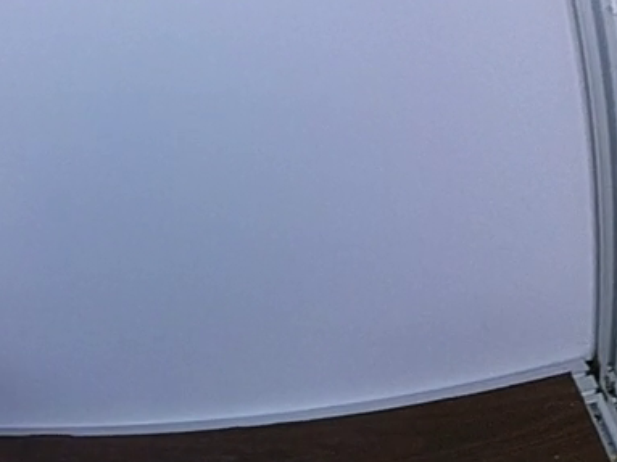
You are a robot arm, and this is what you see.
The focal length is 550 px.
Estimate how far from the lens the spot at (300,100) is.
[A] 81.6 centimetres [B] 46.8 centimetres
[B]
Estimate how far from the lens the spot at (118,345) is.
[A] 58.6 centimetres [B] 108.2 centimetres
[A]
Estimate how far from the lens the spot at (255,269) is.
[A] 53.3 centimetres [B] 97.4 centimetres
[A]
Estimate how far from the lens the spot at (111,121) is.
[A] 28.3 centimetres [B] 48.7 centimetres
[B]
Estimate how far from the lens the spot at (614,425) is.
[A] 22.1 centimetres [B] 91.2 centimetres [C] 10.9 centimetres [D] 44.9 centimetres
[D]
